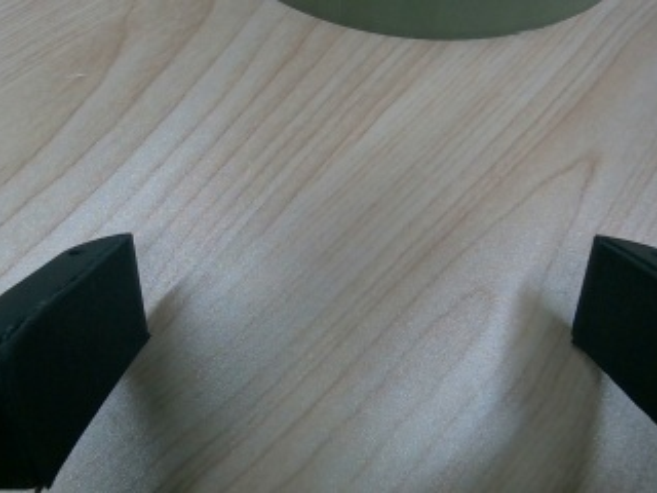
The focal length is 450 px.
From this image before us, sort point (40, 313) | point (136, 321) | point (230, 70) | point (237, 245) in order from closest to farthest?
point (40, 313), point (136, 321), point (237, 245), point (230, 70)

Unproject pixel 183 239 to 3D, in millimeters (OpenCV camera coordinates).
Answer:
(-34, -2, 105)

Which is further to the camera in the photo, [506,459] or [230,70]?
[230,70]

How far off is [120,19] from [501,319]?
13.8cm

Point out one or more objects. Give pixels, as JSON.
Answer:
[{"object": "bucket", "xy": [432, 17]}]

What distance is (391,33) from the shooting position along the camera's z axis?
0.433 ft

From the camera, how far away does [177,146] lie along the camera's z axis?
0.380 feet

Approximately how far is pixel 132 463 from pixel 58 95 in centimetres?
9.9

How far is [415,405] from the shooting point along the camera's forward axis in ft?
0.298

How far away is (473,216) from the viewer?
0.109m

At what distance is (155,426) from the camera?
0.088 meters

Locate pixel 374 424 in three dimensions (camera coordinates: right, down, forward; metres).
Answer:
(0.009, 0.036, 0.089)

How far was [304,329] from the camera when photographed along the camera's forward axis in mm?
97

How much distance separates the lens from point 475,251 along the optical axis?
4.14 inches

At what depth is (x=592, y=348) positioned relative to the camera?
9.0cm

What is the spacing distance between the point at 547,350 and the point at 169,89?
11.6 cm

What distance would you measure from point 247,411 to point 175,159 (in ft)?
0.214

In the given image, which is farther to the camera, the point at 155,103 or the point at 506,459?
the point at 155,103
